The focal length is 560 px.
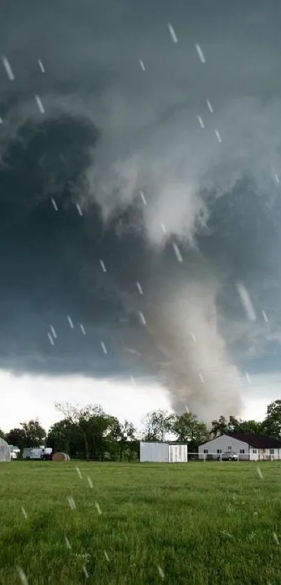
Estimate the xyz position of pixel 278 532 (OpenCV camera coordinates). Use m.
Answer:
(2.75, 4.78, 11.12)

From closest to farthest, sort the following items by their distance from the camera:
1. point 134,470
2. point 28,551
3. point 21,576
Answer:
point 21,576, point 28,551, point 134,470

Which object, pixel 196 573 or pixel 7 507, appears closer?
pixel 196 573

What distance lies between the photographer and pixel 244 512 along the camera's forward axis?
45.4 feet

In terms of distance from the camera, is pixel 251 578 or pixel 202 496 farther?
pixel 202 496

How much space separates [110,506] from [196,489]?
6.80 metres

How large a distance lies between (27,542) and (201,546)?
3.20 metres

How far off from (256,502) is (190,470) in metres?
28.0

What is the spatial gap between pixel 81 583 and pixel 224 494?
38.7ft

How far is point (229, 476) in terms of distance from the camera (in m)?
32.0

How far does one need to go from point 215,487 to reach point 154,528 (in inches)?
448

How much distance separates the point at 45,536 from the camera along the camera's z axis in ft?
35.1

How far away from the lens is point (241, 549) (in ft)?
31.6

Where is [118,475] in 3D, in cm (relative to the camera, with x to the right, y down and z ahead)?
(-134, 1130, 3450)

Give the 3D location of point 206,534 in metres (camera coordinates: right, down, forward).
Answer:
(1.25, 4.62, 10.66)

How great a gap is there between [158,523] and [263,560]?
3356mm

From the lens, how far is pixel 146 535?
34.9 ft

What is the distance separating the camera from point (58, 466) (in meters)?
59.2

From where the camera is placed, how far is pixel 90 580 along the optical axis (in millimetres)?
7801

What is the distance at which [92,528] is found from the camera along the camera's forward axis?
11.3 m

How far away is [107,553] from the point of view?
368 inches

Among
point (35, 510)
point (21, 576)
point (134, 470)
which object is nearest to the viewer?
point (21, 576)

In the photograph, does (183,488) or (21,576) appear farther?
(183,488)
